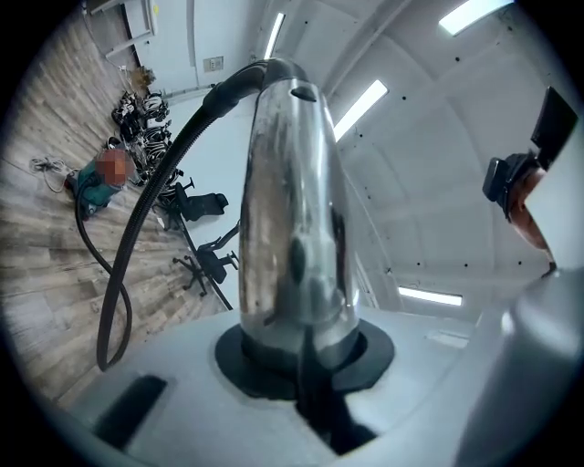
### Check which of pixel column 373, row 152 and pixel column 380, row 223 is farther from the camera. Tell me briefly.
Pixel column 380, row 223 is farther.

### Roughly how far is pixel column 373, row 152 from pixel column 223, row 201 in the actual scene? Tell me briefly.
~3.04m

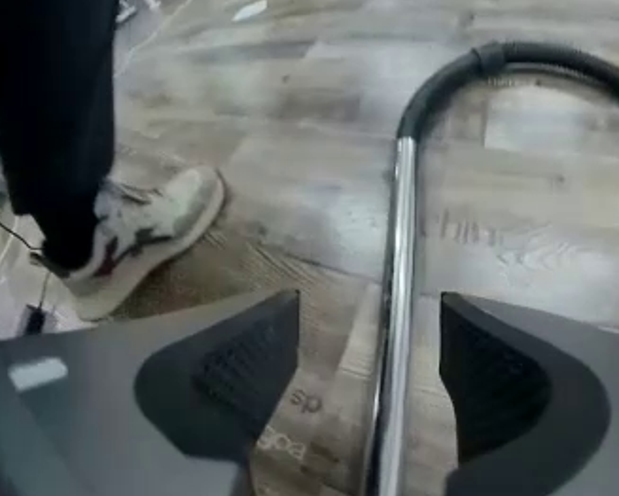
### Check which of pixel column 245, row 252 and the wood-plank floor at column 580, row 231 is farther from the camera. Tell me briefly.
Pixel column 245, row 252 is farther.

### Roughly how far is pixel column 589, row 12 from the wood-plank floor at column 580, row 231 in the actual scene? Tell me briefly.
~0.54m

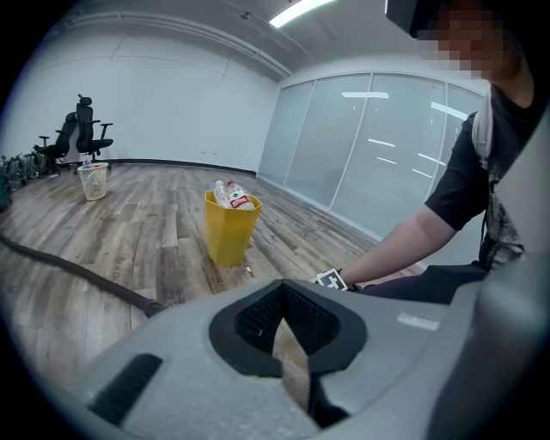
### Check which of pixel column 325, row 264 and pixel column 252, row 149 is farther from the camera. Tell me briefly.
Pixel column 252, row 149 is farther.

### Roughly how far is pixel column 267, row 147 from pixel column 325, row 264 in the actual scene? Tell me briefly.
~3.08m

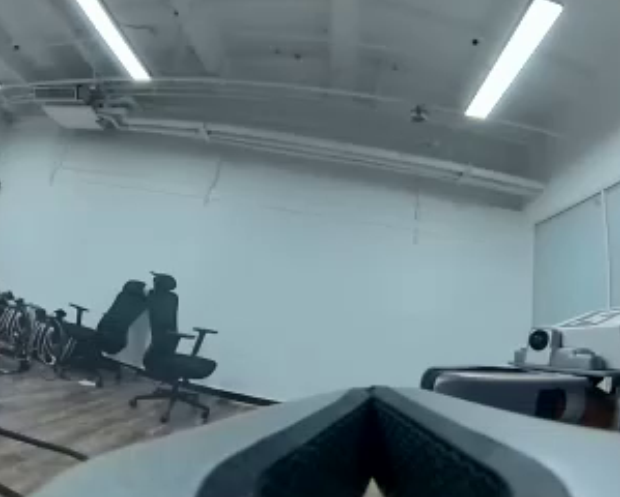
### Check which of pixel column 183, row 199 and pixel column 544, row 25 is farther from the camera. Tell me briefly.
Pixel column 183, row 199 is farther.

### Roughly how far is pixel column 231, row 81 from pixel column 573, row 315 in the actual scene? Tell me briefly.
~3.86m

